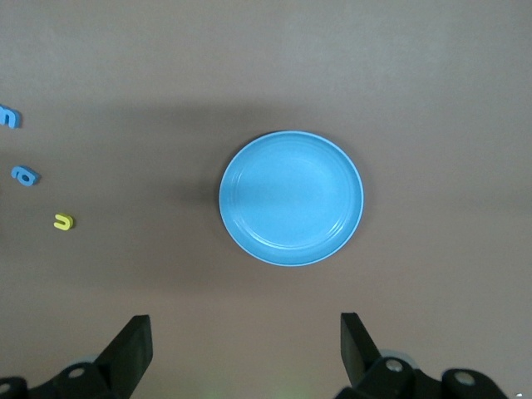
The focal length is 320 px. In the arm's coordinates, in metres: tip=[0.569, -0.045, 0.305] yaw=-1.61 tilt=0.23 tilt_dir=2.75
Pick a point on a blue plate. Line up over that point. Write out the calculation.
Blue plate: pixel (290, 199)
Spot straight below the gripper: (275, 173)
Offset right in the picture ≈ 0.022 m
Offset up in the picture ≈ -0.037 m
Picture right, in the arm's axes = (cos(yaw), sin(yaw)) = (cos(-1.61), sin(-1.61)) = (-0.039, -0.999)
Picture up, in the arm's axes = (-sin(yaw), cos(yaw)) = (0.999, -0.039)
Move = offset right × picture right + offset up × picture up = 0.022 × (-0.039, -0.999) + (-0.037) × (0.999, -0.039) = (-0.038, -0.021) m
New position = tip + move = (0.569, -0.045) + (-0.038, -0.021) = (0.531, -0.066) m
Distance to move = √((-0.038)² + (-0.021)²) = 0.043 m
Lined up to begin with (within 0.02 m)? 0.043 ≥ 0.02, so no
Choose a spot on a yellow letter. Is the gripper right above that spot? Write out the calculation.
Yellow letter: pixel (64, 221)
Spot straight below the gripper: (275, 173)
Offset right in the picture ≈ -0.324 m
Offset up in the picture ≈ -0.077 m
Picture right, in the arm's axes = (cos(yaw), sin(yaw)) = (cos(-1.61), sin(-1.61)) = (-0.039, -0.999)
Picture up, in the arm's axes = (-sin(yaw), cos(yaw)) = (0.999, -0.039)
Move = offset right × picture right + offset up × picture up = -0.324 × (-0.039, -0.999) + (-0.077) × (0.999, -0.039) = (-0.064, 0.327) m
New position = tip + move = (0.569, -0.045) + (-0.064, 0.327) = (0.505, 0.282) m
Distance to move = √((-0.064)² + 0.327²) = 0.333 m
Lined up (within 0.02 m)? 0.333 ≥ 0.02, so no
